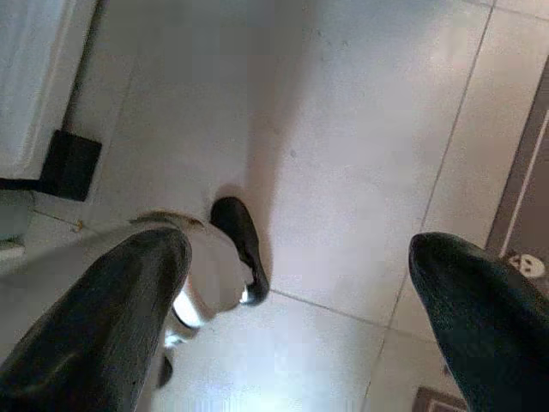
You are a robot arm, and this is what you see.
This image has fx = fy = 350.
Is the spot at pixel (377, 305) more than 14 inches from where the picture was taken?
yes

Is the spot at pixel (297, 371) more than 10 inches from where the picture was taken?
yes

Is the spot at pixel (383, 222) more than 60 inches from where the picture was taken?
no

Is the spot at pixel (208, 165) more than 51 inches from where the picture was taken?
no

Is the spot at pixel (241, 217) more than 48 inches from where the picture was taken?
no

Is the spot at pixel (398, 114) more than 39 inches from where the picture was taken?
no

